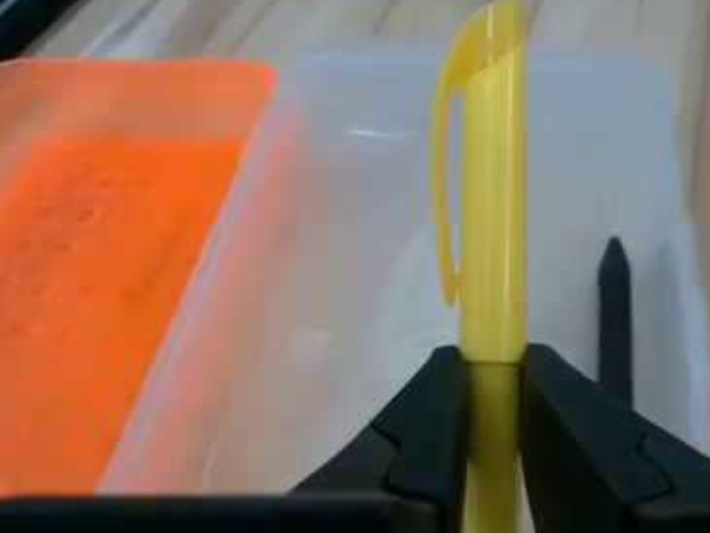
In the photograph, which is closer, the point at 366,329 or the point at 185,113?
the point at 366,329

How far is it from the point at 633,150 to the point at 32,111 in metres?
0.25

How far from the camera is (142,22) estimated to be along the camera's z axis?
0.35 meters

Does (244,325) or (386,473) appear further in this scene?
(244,325)

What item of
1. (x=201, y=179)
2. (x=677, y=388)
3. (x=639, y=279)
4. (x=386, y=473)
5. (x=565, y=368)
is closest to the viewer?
(x=386, y=473)

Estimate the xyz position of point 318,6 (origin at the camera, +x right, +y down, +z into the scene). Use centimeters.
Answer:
(-1.8, -13.3, 32.7)

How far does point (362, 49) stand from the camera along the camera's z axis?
0.803 ft

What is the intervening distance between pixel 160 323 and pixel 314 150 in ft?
0.29

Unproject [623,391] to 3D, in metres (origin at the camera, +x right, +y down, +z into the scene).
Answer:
(0.076, 0.036, 0.170)

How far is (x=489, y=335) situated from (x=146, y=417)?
10.1 cm

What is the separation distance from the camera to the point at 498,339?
100 mm

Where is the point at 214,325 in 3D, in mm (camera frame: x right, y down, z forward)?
(-41, 18, 194)

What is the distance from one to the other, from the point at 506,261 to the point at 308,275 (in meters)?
0.13

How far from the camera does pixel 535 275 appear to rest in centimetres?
20.3

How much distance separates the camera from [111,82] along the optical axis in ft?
0.89

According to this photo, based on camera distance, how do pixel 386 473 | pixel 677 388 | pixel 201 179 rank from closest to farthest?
pixel 386 473
pixel 677 388
pixel 201 179

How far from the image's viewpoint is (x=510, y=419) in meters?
0.10

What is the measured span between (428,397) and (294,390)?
11.8 cm

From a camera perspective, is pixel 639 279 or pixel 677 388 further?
pixel 639 279

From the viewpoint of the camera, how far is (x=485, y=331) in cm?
10.1

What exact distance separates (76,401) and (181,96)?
123 millimetres

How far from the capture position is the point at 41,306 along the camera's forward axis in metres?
0.24

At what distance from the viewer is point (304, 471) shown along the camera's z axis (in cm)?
18.0
